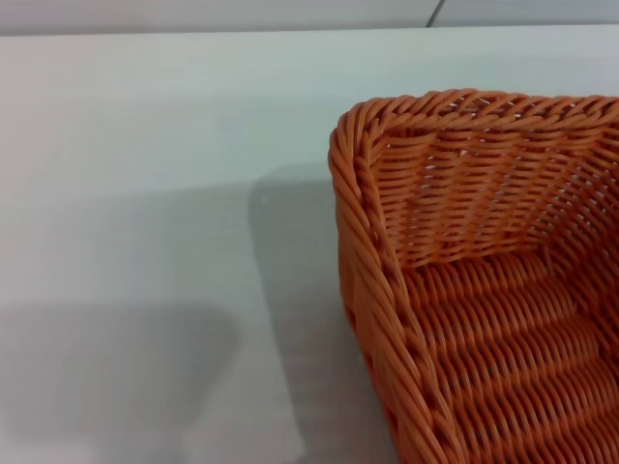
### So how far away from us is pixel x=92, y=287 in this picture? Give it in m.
That's 0.278 metres.

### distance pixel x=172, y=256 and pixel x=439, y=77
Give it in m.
Roughly 0.236 metres.

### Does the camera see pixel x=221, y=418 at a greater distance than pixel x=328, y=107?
no

